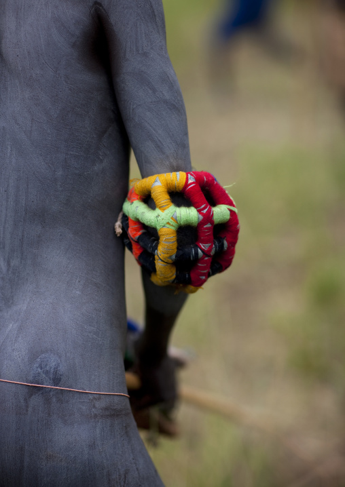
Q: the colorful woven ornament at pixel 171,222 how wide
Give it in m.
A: Around 0.150 m.
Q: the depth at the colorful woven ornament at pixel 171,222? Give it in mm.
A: Around 904 mm.
